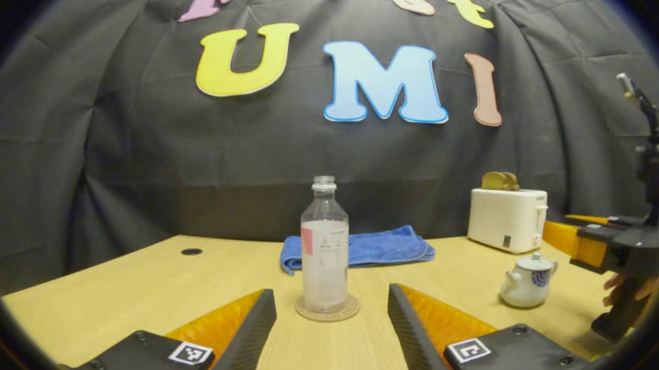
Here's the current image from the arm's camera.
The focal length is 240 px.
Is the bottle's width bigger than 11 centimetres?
no

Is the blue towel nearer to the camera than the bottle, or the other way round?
the bottle

